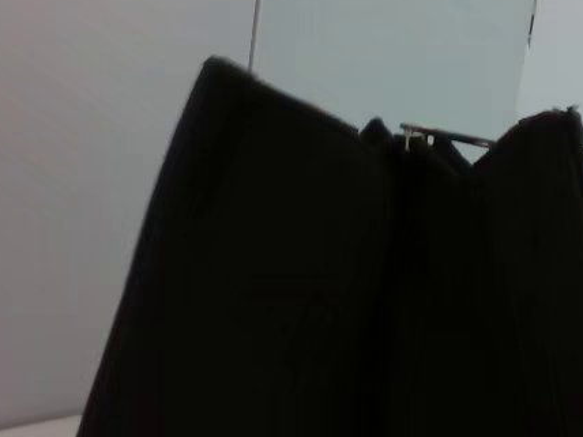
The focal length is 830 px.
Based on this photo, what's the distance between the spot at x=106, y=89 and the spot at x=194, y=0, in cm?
8.5 centimetres
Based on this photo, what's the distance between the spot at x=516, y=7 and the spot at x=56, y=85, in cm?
53.5 centimetres
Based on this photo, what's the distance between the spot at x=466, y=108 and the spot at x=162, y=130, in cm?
37.7 centimetres
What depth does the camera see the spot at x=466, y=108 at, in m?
0.813 metres
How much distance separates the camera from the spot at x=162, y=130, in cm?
54.2 centimetres
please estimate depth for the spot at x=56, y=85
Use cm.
48.2 centimetres
